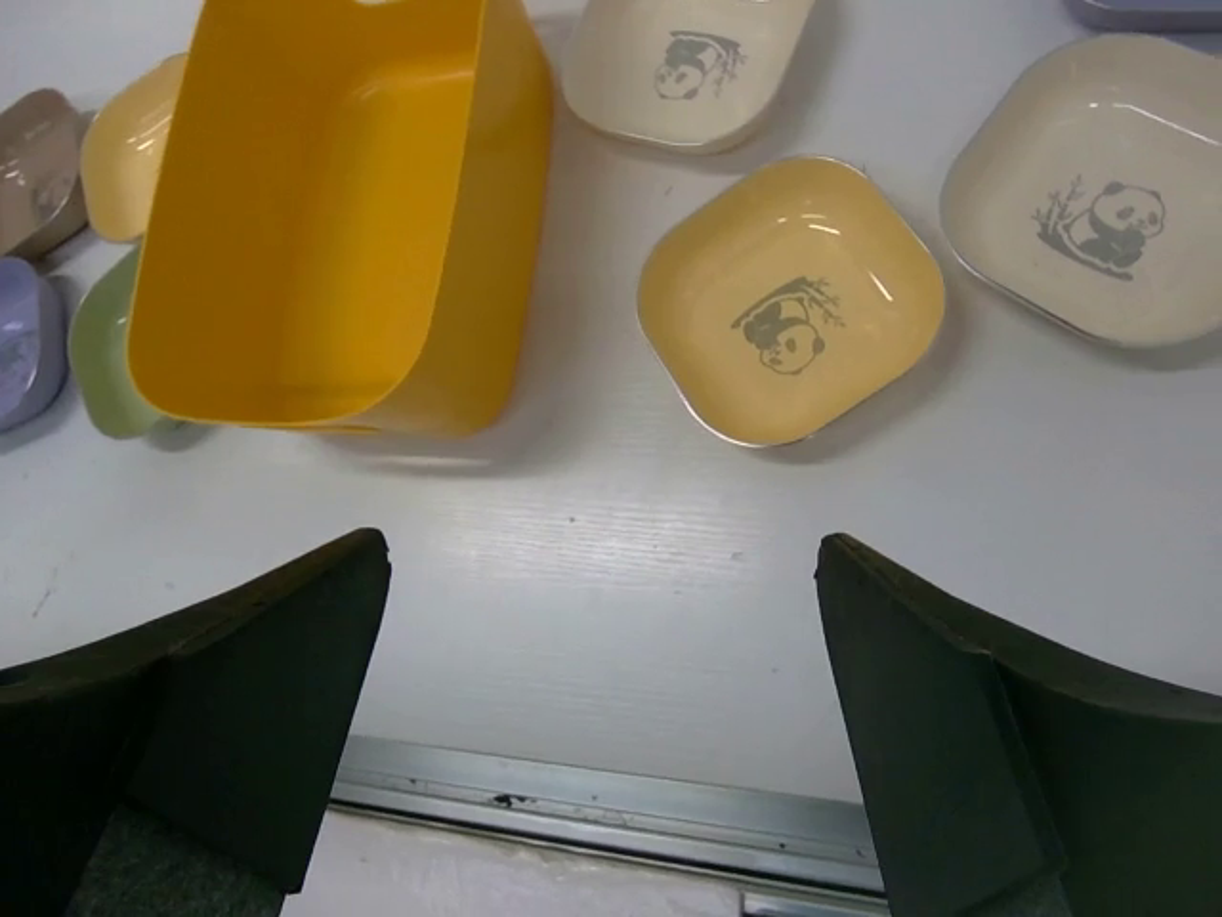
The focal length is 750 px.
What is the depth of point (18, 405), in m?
0.57
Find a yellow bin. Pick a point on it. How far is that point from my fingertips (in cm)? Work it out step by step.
Where the fingertips would meet: at (598, 549), depth ~ 14.9 cm
Yellow bin: at (337, 262), depth ~ 52.8 cm
Ahead = object depth - fingertip depth = 52.8 - 14.9 = 37.9 cm
Right of the fingertips ~ -20.0 cm
Down from the fingertips ~ -15.4 cm
Distance = sqrt(ahead**2 + right**2 + down**2) = sqrt(37.9**2 + (-20.0)**2 + (-15.4)**2) = 45.5 cm
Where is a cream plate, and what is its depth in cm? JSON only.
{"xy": [1083, 195], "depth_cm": 38.4}
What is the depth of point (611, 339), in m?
0.45
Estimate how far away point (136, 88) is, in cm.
60.7
